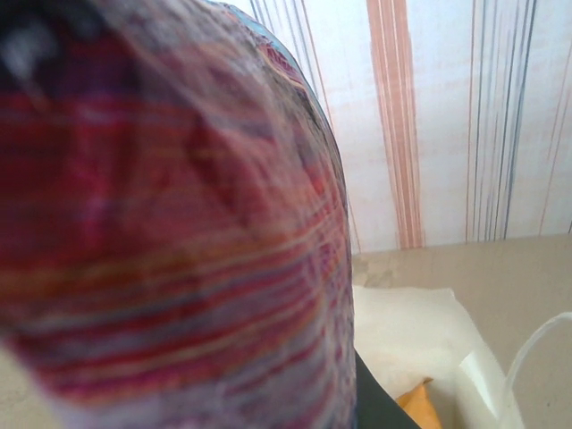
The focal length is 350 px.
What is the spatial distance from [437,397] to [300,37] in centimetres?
39.5

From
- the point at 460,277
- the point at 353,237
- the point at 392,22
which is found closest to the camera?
the point at 392,22

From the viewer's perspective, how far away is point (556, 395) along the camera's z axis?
15.16 inches

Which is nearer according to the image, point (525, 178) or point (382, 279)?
point (525, 178)

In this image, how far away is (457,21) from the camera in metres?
0.375

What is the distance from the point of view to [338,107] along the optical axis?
457mm

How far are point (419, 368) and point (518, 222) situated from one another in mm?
373

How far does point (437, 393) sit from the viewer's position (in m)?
0.294

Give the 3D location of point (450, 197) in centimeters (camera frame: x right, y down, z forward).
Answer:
(24.9, -2.1, 52.2)

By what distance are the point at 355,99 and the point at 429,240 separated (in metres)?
0.277

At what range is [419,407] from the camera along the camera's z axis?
0.967 ft

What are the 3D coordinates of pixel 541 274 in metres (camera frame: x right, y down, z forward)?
(0.364, 0.088, 0.494)

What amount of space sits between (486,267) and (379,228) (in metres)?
0.168

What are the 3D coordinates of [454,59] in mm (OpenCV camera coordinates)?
(195, -175, 400)

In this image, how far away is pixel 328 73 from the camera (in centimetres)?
43.1

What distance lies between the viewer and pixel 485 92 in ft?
1.370

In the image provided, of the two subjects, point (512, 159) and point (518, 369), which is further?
point (512, 159)

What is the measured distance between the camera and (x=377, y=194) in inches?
21.13

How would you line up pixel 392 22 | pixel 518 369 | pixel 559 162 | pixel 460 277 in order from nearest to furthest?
1. pixel 392 22
2. pixel 518 369
3. pixel 559 162
4. pixel 460 277

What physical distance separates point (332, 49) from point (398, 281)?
13.96 inches

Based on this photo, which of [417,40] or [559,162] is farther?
[559,162]

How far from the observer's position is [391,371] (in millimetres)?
293

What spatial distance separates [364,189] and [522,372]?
30.0 centimetres
